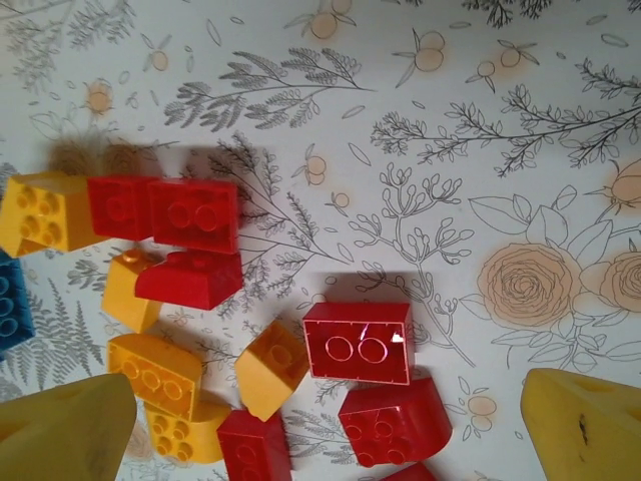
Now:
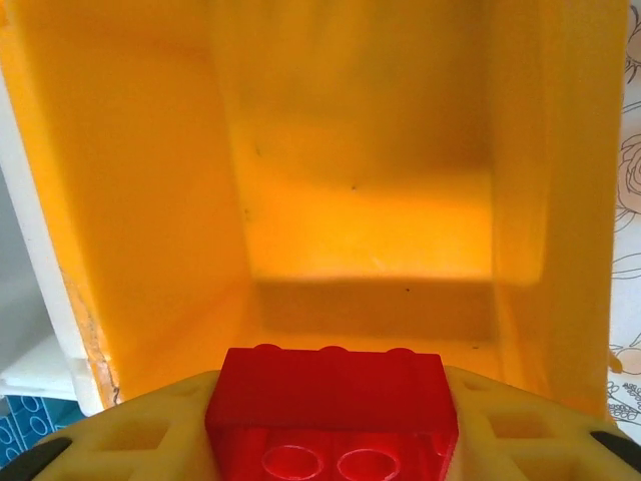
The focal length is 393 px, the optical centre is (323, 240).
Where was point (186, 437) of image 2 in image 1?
on the gripper
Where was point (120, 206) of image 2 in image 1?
out of view
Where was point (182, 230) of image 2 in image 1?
out of view
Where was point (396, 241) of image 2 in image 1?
out of view
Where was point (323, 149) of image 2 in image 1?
out of view
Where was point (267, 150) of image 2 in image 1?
out of view
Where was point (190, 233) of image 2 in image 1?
out of view
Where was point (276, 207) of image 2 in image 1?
out of view
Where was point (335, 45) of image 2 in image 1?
out of view
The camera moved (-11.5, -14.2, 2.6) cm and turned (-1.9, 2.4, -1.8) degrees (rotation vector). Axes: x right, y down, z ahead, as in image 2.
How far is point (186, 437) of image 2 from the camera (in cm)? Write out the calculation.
Match in image 1: it moves with the camera, so can't triangulate
Depth ≈ 6.5 cm
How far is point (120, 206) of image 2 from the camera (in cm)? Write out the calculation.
Match in image 1: out of view, so can't triangulate
Depth ≈ 10.9 cm
